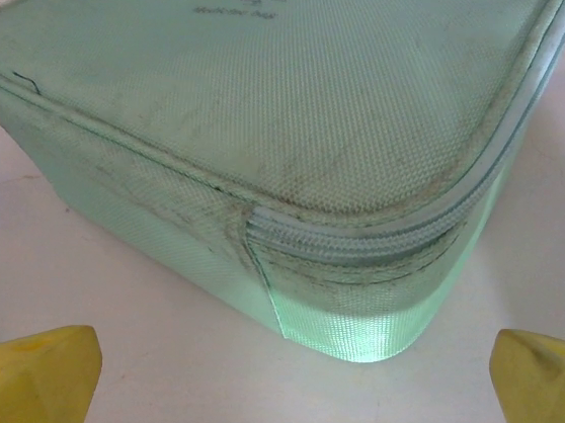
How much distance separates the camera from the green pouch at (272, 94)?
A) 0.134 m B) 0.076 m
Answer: A
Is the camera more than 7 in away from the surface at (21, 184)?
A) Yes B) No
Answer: A
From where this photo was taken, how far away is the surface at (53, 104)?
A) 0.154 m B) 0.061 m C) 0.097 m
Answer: A
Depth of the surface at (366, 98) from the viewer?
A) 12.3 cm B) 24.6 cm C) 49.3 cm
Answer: A
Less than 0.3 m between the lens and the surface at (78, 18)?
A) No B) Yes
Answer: B
